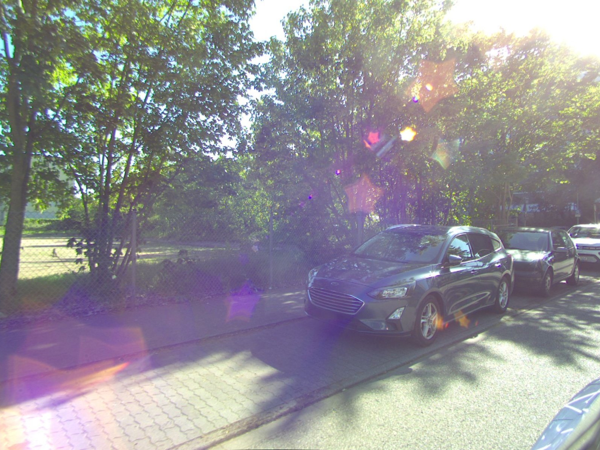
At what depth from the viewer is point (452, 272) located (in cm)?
522

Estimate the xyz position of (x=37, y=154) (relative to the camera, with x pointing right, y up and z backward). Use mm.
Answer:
(-5326, 1383, -7231)

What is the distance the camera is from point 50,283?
658cm

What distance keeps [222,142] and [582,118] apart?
42.2ft

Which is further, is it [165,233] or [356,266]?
[165,233]

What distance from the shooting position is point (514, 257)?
22.6 ft

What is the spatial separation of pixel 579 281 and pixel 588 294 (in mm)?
1805

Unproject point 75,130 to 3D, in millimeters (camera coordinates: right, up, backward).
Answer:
(-4665, 1891, -7465)

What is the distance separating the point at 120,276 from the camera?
6.69 meters

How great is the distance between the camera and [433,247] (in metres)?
6.87

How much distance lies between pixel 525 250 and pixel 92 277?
29.2 ft

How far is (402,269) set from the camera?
16.0ft

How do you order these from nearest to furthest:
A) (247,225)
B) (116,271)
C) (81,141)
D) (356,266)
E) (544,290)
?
(356,266), (116,271), (81,141), (544,290), (247,225)

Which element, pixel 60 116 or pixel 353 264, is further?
pixel 60 116

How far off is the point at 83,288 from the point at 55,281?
0.85 m

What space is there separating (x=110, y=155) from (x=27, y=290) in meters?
3.03

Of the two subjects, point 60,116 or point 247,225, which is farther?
point 247,225

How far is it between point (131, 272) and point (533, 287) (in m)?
8.20

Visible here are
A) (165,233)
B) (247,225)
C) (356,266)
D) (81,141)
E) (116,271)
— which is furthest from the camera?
(165,233)

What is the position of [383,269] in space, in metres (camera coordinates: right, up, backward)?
(1.08, -0.56, -4.94)

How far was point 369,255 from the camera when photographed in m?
5.86

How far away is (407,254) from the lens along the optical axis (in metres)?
5.45

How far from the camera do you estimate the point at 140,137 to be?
7.45 meters
